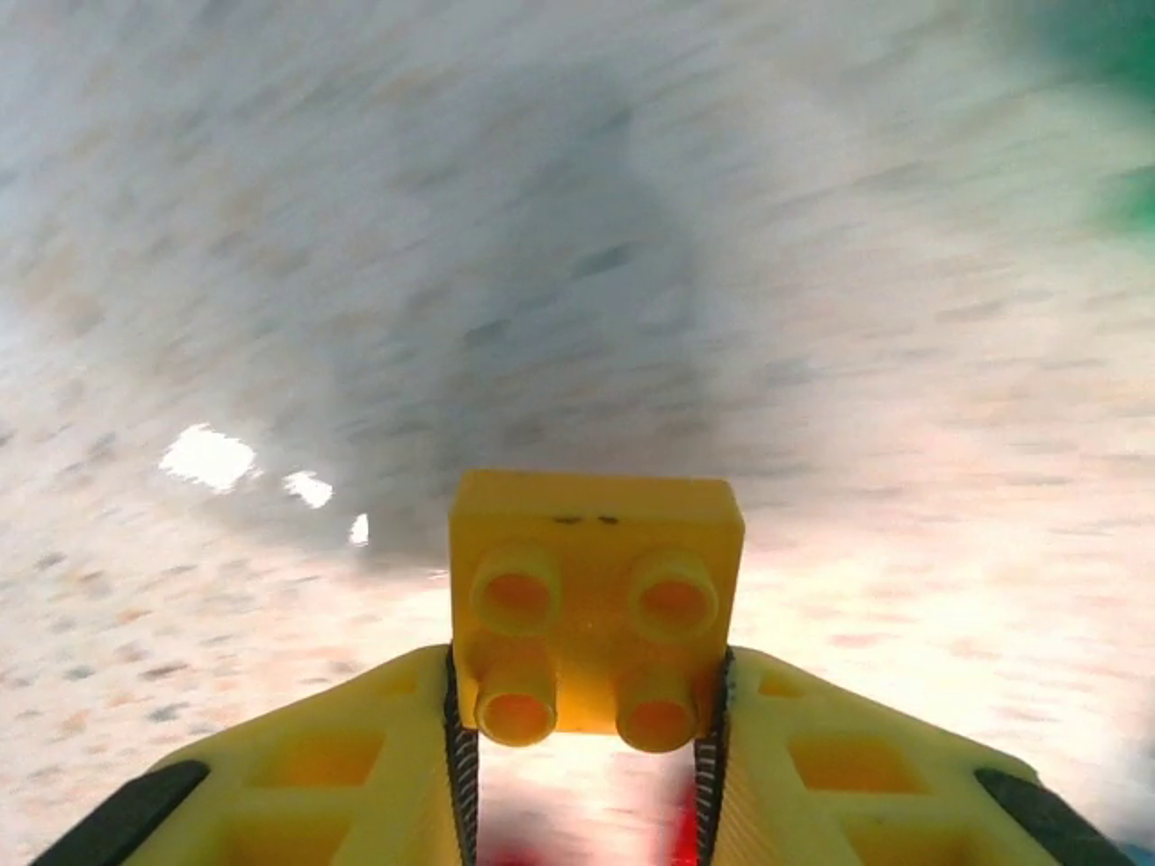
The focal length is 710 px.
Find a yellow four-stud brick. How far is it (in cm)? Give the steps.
Position in the image: (596, 560)
Opposite edges: (452, 606), (730, 617)
Apparent span = √((730 − 452)² + (617 − 606)²) = 278 px
Actual span ≈ 3.1 cm
Distance = focal length × actual span ÷ apparent span = 710 × 3.1 ÷ 278 = 7.9 cm
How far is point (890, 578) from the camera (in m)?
0.115
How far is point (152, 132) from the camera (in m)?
0.083
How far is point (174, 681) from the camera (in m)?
0.110
